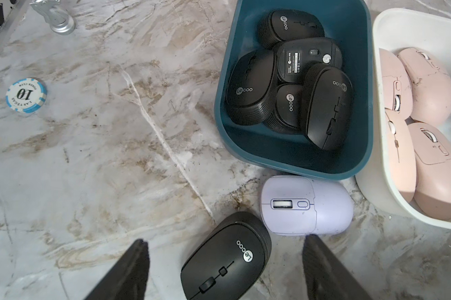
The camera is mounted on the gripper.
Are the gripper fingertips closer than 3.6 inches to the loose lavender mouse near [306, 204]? No.
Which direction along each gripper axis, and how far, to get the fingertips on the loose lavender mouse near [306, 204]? Right 3.4 inches, down 3.5 inches and forward 4.3 inches.
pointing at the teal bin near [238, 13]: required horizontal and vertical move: Right 0.8 inches and up 2.8 inches.
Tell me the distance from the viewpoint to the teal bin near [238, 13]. Approx. 10.4 inches.
